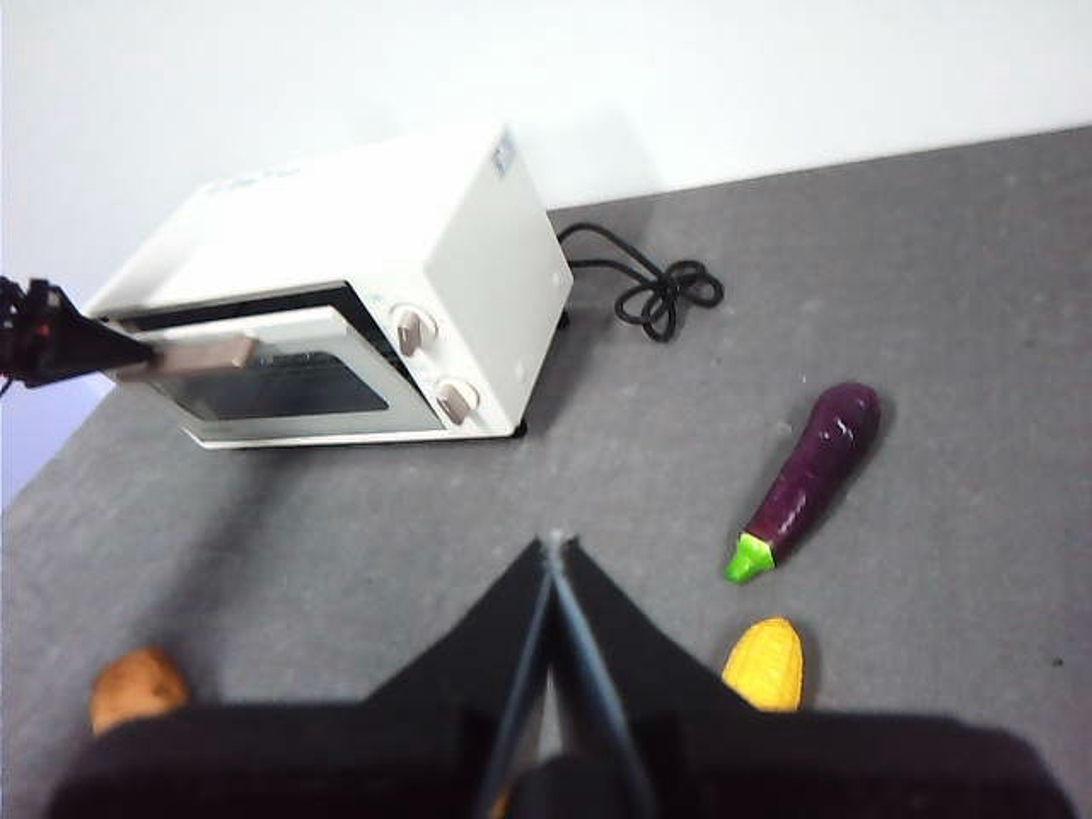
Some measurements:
1. Hey, how wide's the eggplant at (x=843, y=422)? A rough figure will do.
A grasp on the eggplant at (x=843, y=422) requires a jaw opening of about 4 cm.
2. Say how far the eggplant at (x=843, y=422) is from the bumpy yellow corn cob at (x=763, y=669). A rough figure will do.
The eggplant at (x=843, y=422) and the bumpy yellow corn cob at (x=763, y=669) are 18 cm apart.
3. How long is it, the eggplant at (x=843, y=422)? A rough figure will do.
Along its longest axis, the eggplant at (x=843, y=422) measures 15 cm.
4. What is the depth value of the bumpy yellow corn cob at (x=763, y=669)? A rough figure will do.
The distance between the lens and the bumpy yellow corn cob at (x=763, y=669) is 42 cm.
